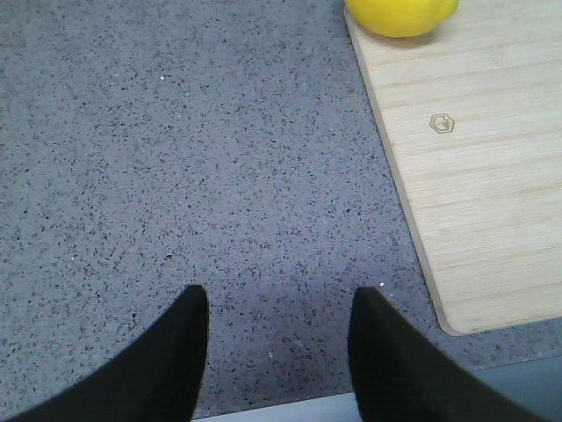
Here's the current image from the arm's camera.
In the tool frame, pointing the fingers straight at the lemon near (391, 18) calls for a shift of 0.080 meters to the right and 0.080 meters up.
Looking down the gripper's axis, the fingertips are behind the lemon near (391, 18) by 0.230 meters.
